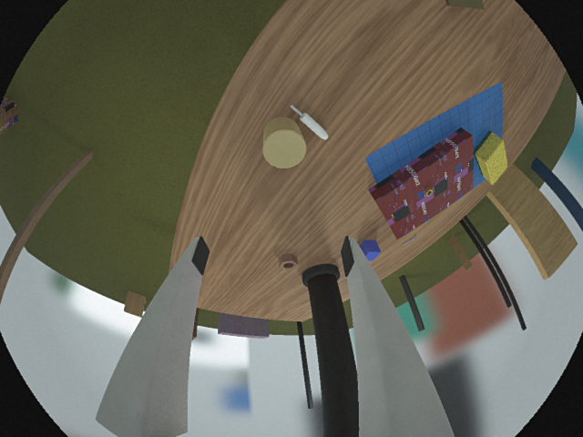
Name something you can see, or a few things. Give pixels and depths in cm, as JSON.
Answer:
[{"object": "book", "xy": [421, 174], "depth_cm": 22.9}, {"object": "nut", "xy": [428, 191], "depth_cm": 24.5}, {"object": "cube", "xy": [370, 249], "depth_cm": 35.2}, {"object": "cylinder", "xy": [283, 143], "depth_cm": 16.9}, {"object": "plug", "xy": [311, 123], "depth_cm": 19.0}, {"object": "sponge", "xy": [491, 157], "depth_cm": 19.4}]

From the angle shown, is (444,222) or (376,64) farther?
(444,222)

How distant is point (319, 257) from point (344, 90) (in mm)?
311

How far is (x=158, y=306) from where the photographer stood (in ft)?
0.208

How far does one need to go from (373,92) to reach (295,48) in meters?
0.098

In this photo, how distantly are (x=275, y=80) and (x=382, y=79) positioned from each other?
0.119 m

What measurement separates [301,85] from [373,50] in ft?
0.300

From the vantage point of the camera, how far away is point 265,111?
0.185m

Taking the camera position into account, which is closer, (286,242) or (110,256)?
(286,242)

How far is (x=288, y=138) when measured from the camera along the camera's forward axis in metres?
0.166

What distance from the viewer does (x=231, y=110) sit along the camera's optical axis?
179mm

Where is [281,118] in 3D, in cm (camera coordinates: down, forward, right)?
(-10.4, 18.5, -1.1)

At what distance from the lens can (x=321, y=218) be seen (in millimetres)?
313

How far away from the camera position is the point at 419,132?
8.26 inches

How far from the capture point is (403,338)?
2.12 inches

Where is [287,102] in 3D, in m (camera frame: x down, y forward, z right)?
(-0.122, 0.180, -0.004)

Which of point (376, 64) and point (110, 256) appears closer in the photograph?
point (376, 64)

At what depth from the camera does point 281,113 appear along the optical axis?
0.617 ft
